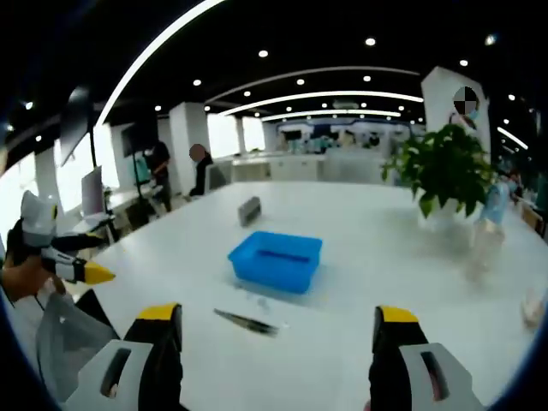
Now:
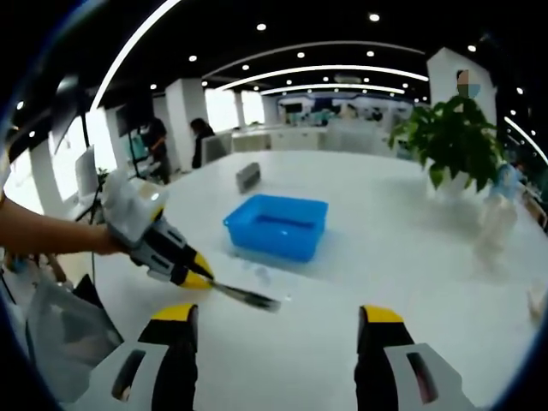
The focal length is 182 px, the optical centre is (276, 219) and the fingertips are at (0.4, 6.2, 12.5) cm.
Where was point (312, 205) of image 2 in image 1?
[307, 242]
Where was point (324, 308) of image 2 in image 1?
[318, 334]
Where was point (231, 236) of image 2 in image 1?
[234, 270]
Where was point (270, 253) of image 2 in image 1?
[269, 285]
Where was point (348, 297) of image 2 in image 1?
[344, 323]
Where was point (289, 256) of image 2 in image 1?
[287, 288]
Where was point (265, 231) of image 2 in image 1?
[265, 265]
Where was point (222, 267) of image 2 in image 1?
[226, 297]
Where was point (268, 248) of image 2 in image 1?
[268, 281]
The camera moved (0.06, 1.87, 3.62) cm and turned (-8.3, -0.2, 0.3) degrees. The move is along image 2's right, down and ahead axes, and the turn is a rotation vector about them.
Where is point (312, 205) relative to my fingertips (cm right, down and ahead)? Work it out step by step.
Match in image 1: (307, 242)
Lens distortion: small
Without the rotation = (307, 242) rotated by (8.3, 0.2, -0.3) degrees = (307, 215)
Parallax in y = 215 - 205 = 10 px
Pixels from centre = 215 - 219 = -4 px
Depth = (focal length * move down - pixels from centre * move ahead) / parallax = (182 * 1.87 - (-4) * 3.62) / 10 = (340.34 - (-14.48)) / 10 = 354.82 / 10 = 35.5 cm
Right of the camera = (x - centre x) * depth / focal length = (312 - 276) * 35.5 / 182 = 7.0 cm
Down from the camera = (y - centre y) * depth / focal length = (205 - 219) * 35.5 / 182 = -2.7 cm
Offset = (right, down, depth) - fingertips = (7.0, -2.7, 35.5) - (0.4, 6.2, 12.5) = (6.6, -8.9, 23.0) cm
Is that point where the fingertips would close? no
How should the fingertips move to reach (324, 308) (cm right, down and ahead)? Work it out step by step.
Match in image 1: (318, 334)
Lens distortion: too large to triangulate
Estimated depth ~ 21.0 cm
Right of the camera ~ 6.2 cm
Down from the camera ~ 11.6 cm
Offset = (right, down, depth) - fingertips = (6.2, 11.6, 21.0) - (0.4, 6.2, 12.5) = (5.8, 5.4, 8.5) cm
Is that point where the fingertips would close? no
